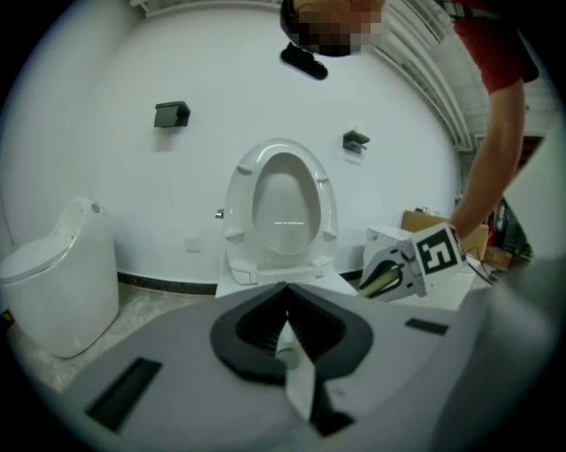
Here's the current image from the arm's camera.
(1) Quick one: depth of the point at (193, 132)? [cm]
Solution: 54.2 cm
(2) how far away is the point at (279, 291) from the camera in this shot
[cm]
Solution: 9.4 cm
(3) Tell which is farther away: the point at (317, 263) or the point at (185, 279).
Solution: the point at (185, 279)
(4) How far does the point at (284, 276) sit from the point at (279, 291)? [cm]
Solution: 27.8 cm
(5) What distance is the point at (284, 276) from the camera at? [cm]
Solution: 35.4 cm
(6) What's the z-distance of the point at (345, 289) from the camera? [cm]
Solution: 34.9 cm
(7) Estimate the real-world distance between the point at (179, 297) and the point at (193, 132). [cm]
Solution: 98.4 cm
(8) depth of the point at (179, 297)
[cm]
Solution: 65.5 cm
